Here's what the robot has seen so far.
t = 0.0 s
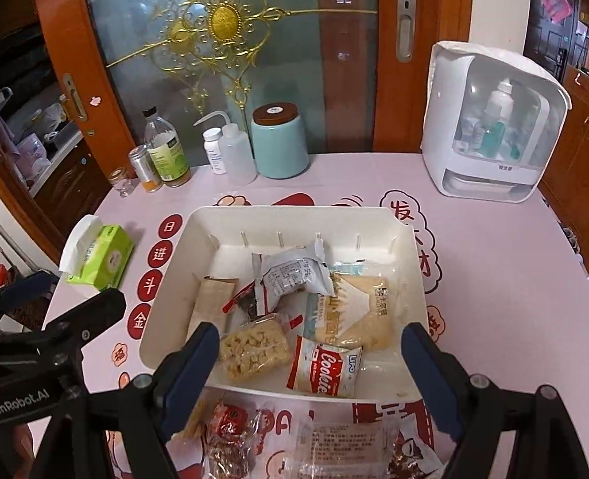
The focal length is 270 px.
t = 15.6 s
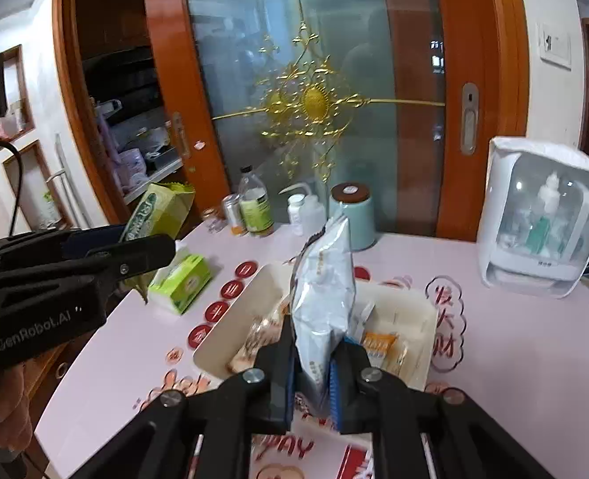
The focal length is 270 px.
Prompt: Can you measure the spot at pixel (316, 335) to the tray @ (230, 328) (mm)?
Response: 374

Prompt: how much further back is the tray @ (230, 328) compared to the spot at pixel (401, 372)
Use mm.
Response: 97

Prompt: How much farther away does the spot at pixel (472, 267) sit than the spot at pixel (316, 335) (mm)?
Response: 422

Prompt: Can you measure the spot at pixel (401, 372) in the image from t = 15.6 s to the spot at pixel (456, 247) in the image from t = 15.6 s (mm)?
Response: 387

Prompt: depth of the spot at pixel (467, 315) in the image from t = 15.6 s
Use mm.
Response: 420

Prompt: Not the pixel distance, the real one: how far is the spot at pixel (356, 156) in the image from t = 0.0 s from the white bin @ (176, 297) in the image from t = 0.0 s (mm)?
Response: 472

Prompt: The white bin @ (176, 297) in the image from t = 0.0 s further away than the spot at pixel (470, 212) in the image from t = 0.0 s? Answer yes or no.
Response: No

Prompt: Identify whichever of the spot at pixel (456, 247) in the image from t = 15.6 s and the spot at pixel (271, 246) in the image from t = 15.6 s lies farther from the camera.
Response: spot at pixel (271, 246) in the image from t = 15.6 s

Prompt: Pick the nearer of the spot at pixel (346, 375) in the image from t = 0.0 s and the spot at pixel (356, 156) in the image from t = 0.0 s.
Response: spot at pixel (346, 375) in the image from t = 0.0 s

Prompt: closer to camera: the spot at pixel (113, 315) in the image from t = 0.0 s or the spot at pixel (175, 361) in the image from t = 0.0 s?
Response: spot at pixel (175, 361) in the image from t = 0.0 s

